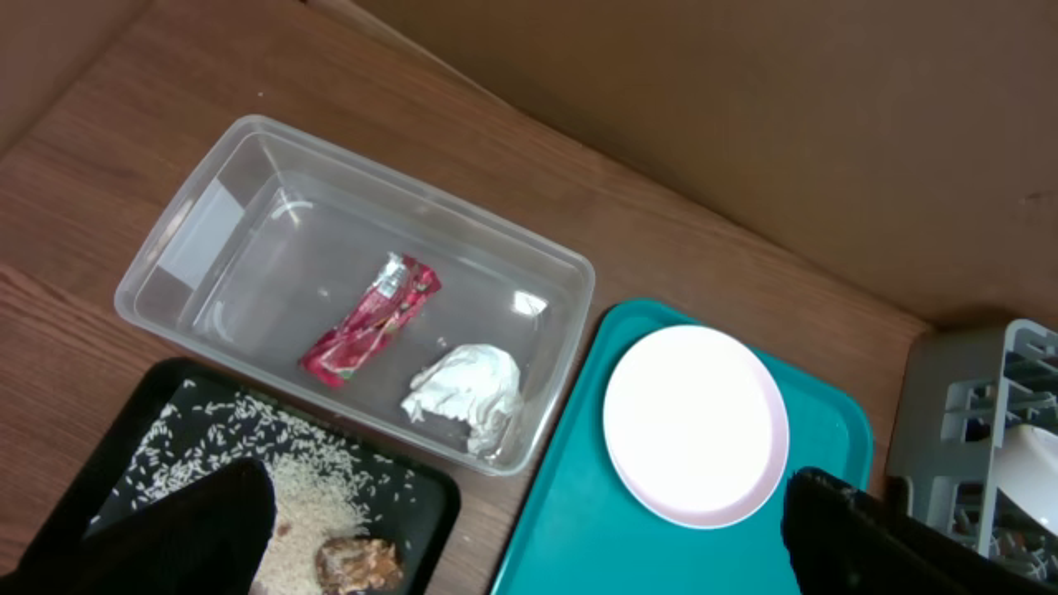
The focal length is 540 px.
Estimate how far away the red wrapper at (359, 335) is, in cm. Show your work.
Real size ≈ 13.1 cm
Opposite edges: (322, 380), (420, 264)
Size in pixels = sqrt((420 - 322)^2 + (380 - 264)^2) = 152 px
Distance = focal length * real size / size in pixels = 540 * 13.1 / 152 = 46.5 cm
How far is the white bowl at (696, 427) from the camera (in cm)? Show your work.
Real size ≈ 18.9 cm
Opposite edges: (695, 326), (695, 528)
Size in pixels = 528 - 326 = 202 px
Distance = focal length * real size / size in pixels = 540 * 18.9 / 202 = 50.5 cm
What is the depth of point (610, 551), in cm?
47.8
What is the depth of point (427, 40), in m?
0.57
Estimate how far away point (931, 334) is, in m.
0.61
